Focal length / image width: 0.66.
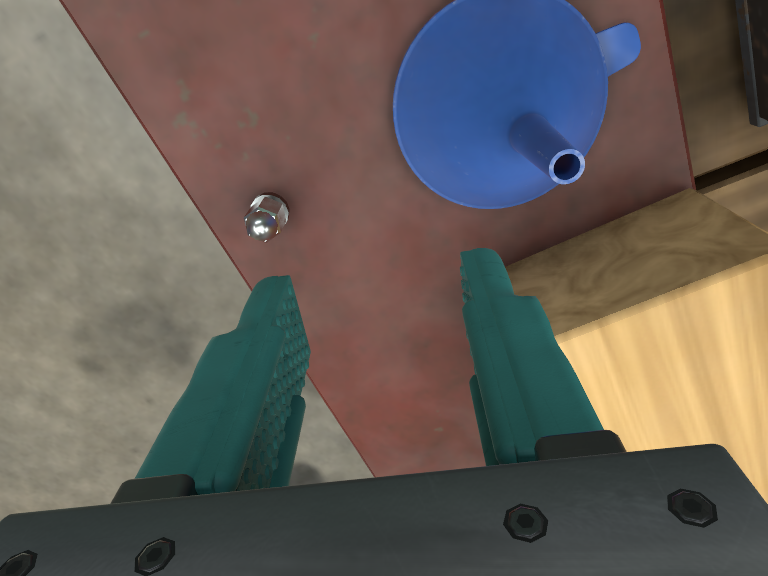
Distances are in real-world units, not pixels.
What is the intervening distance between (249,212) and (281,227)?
19mm

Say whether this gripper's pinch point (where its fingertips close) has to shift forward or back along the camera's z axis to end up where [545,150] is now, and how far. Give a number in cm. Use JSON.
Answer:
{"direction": "forward", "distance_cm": 2.7}

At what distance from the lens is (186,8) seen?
0.26 metres

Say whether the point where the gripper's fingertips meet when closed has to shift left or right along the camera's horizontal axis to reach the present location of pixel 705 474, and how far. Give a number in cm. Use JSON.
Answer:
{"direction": "right", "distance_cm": 3.8}

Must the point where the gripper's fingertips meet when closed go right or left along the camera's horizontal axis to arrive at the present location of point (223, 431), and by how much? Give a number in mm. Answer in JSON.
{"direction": "left", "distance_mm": 28}

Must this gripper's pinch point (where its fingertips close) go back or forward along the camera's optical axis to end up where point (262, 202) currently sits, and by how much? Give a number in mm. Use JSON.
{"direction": "forward", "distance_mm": 141}

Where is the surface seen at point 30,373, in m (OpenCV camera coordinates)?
(-1.058, 0.256, 1.544)

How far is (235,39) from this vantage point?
26.9cm

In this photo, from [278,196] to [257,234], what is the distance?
0.112 feet

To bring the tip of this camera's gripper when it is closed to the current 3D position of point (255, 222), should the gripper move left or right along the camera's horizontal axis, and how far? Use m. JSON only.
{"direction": "left", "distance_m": 0.070}

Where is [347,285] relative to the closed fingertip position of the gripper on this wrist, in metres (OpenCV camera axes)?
(-0.023, -0.006, 0.185)

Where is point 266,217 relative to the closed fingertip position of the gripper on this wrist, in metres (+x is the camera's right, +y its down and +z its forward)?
(-0.064, -0.044, 0.131)

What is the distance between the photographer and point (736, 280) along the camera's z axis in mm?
234

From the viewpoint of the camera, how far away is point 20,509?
183.3 cm

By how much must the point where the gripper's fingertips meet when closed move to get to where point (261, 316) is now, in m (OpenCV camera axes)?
(-0.030, 0.002, -0.024)

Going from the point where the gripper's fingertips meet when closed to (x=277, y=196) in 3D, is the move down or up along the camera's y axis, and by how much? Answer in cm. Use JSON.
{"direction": "up", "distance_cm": 5.9}

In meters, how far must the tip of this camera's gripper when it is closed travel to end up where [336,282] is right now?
0.19

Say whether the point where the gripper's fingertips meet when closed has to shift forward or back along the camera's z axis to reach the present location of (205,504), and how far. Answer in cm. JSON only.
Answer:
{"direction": "back", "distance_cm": 8.7}

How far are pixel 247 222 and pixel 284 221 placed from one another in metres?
0.03

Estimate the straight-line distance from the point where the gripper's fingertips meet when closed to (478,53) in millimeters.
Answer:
148
